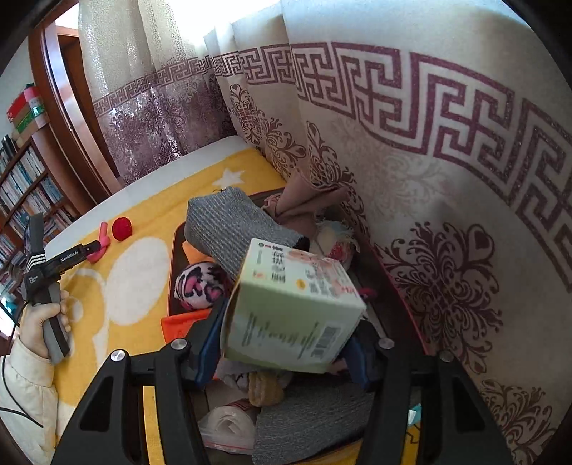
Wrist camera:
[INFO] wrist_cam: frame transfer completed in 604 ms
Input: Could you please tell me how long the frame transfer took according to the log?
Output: 604 ms
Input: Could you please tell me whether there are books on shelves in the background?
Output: Yes, on the left side.
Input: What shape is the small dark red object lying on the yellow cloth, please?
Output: It looks roundish, like a small ball.
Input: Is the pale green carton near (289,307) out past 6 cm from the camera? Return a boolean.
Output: True
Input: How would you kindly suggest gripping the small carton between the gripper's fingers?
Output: Gently, by opposite sides, without crushing it.
